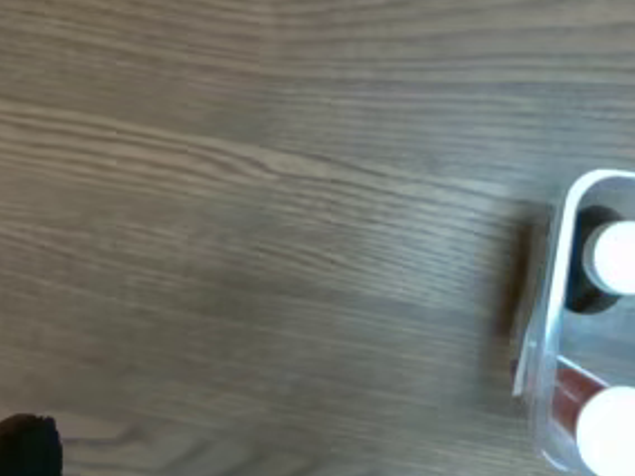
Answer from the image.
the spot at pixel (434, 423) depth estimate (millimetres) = 396
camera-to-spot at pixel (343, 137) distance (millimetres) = 406
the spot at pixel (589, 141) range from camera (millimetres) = 397
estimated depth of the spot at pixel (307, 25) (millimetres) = 411
